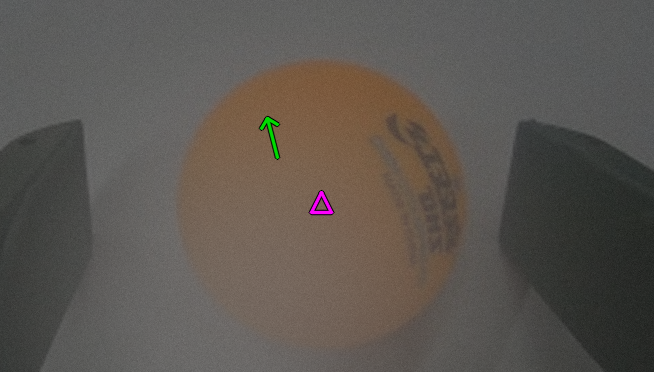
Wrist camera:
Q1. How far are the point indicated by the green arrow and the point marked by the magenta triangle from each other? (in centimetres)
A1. Looks like 1.2 cm.

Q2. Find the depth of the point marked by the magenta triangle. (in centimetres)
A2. Around 6.8 cm.

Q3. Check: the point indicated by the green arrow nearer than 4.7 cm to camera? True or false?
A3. False

